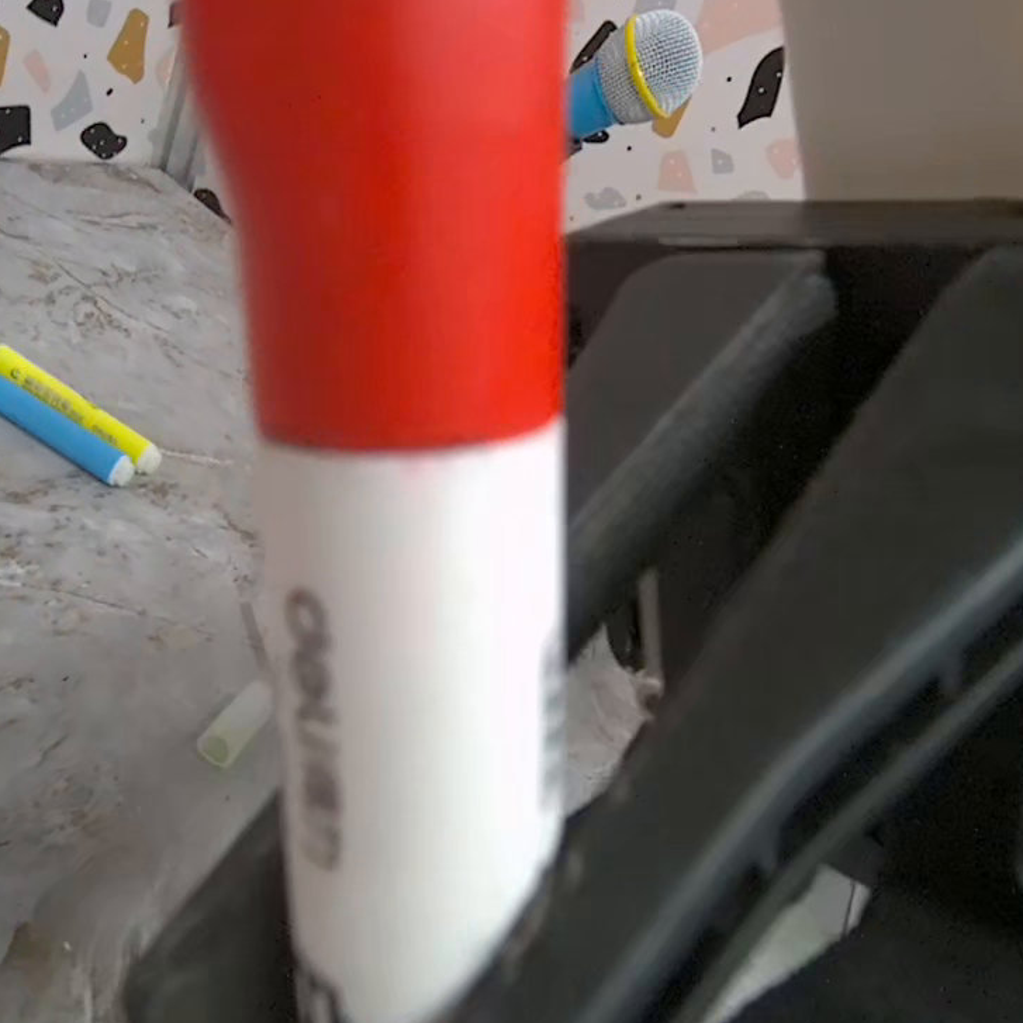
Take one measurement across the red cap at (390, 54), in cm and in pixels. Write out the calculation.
Actual span ≈ 1.6 cm
Endpoints: (189, 54), (563, 54)
Apparent span = 563 − 189 = 374 px
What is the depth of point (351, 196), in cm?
4.0
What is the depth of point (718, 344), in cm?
8.3
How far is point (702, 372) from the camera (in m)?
0.08
